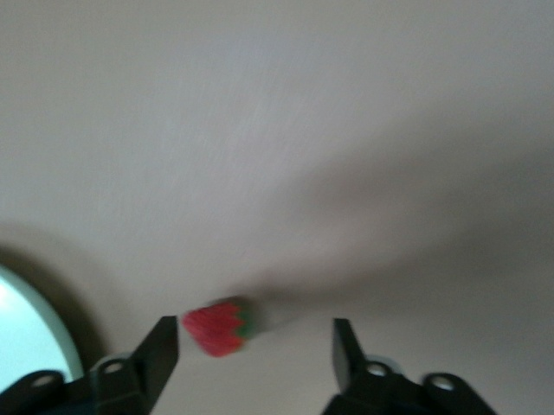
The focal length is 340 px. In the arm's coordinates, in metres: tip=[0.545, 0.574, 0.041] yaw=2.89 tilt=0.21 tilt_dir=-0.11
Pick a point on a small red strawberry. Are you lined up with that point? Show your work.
Small red strawberry: pixel (216, 328)
Where the gripper would land: (275, 296)
Error right in the image ≈ -0.025 m
Error up in the image ≈ -0.006 m
Image right, in the arm's axes = (cos(yaw), sin(yaw)) = (cos(2.89), sin(2.89)) = (-0.969, 0.249)
Image up, in the arm's axes = (-sin(yaw), cos(yaw)) = (-0.249, -0.969)
Move = error right * image right + error up * image up = -0.025 * (-0.969, 0.249) + (-0.006) * (-0.249, -0.969) = (0.026, 0.000) m
Target = tip + move = (0.545, 0.574) + (0.026, 0.000) = (0.571, 0.574) m
Distance to move = sqrt(0.026^2 + 0.000^2) = 0.026 m
Lined up (within 0.02 m)? 0.026 >= 0.02, so no
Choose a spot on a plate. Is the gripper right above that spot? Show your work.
Plate: pixel (19, 333)
Where the gripper would land: (275, 296)
Error right in the image ≈ -0.181 m
Error up in the image ≈ -0.036 m
Image right, in the arm's axes = (cos(yaw), sin(yaw)) = (cos(2.89), sin(2.89)) = (-0.969, 0.249)
Image up, in the arm's axes = (-sin(yaw), cos(yaw)) = (-0.249, -0.969)
Move = error right * image right + error up * image up = -0.181 * (-0.969, 0.249) + (-0.036) * (-0.249, -0.969) = (0.184, -0.010) m
Target = tip + move = (0.545, 0.574) + (0.184, -0.010) = (0.729, 0.564) m
Distance to move = sqrt(0.184^2 + (-0.010)^2) = 0.184 m
Lined up (within 0.02 m)? 0.184 >= 0.02, so no
